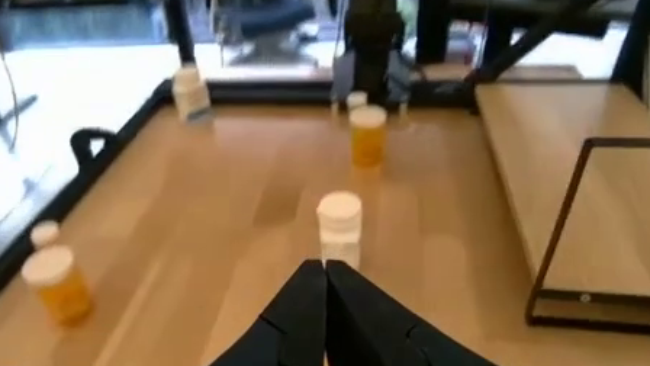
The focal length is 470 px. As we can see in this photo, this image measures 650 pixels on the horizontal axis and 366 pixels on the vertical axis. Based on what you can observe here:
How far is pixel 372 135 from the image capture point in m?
0.60

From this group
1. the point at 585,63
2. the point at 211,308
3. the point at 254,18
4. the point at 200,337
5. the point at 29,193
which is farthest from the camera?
the point at 254,18

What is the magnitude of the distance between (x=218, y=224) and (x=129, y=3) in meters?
1.79

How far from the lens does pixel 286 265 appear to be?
485mm

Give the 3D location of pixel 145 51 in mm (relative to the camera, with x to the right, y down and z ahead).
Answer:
(-1409, -1029, 3607)

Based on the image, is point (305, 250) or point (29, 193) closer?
point (305, 250)

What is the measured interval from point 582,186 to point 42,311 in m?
0.56

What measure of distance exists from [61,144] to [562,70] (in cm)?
246.7

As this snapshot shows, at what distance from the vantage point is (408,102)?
765mm

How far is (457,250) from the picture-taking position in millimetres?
498

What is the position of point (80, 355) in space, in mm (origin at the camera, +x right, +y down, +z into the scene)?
(-220, 155, 395)

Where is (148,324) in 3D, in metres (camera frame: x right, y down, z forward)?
(-0.167, 0.134, 0.424)

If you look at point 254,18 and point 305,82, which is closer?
point 305,82

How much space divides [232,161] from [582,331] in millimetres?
452

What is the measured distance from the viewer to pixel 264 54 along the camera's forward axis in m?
3.07

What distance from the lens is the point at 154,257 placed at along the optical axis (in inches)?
19.59

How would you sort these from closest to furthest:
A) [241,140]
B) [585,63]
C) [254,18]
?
[241,140], [585,63], [254,18]

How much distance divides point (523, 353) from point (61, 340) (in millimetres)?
408

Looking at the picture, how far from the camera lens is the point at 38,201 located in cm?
201.1

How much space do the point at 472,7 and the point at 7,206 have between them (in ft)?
6.66

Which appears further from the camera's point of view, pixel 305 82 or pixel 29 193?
pixel 29 193

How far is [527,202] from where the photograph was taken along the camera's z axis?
1.593 ft

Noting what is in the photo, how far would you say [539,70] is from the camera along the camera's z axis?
0.78 m
